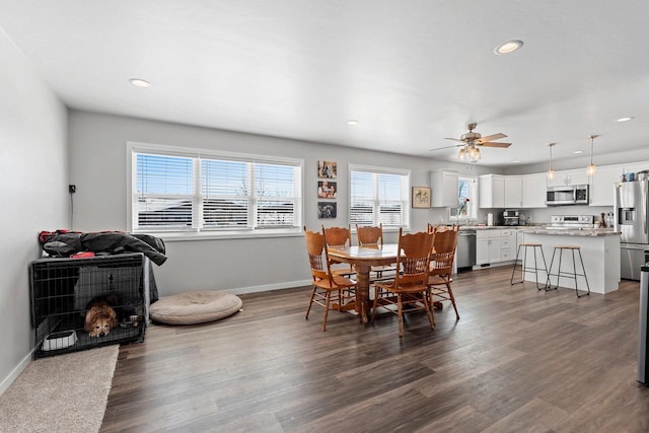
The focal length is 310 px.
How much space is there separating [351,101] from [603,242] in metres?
4.40

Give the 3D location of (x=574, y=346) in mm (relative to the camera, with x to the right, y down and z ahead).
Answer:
(2272, 1180, 2859)

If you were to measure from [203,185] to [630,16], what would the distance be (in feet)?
15.1

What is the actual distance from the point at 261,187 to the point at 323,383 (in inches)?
134

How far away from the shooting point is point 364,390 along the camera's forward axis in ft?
7.03

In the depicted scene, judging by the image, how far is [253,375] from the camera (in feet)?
7.75

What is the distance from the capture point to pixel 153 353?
2.75 metres

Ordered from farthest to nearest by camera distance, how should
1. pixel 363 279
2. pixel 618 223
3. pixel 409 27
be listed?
pixel 618 223
pixel 363 279
pixel 409 27

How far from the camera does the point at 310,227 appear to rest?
5.46 metres

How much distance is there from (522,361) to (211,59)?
141 inches

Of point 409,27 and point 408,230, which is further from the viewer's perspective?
point 408,230

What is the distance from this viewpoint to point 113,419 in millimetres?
1852

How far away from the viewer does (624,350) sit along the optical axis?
276cm

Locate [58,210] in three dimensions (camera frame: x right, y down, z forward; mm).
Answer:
(-2823, -65, 3336)

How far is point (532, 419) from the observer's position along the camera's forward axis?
1.84 metres

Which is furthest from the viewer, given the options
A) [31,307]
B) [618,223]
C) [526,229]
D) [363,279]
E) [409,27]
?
[526,229]

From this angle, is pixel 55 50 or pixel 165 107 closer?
pixel 55 50

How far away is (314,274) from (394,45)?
2382 millimetres

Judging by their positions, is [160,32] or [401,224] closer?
[160,32]

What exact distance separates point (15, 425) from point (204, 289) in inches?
106

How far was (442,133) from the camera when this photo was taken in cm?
491

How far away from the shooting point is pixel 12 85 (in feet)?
7.71

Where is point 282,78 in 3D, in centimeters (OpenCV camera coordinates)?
(-40, -131, 299)
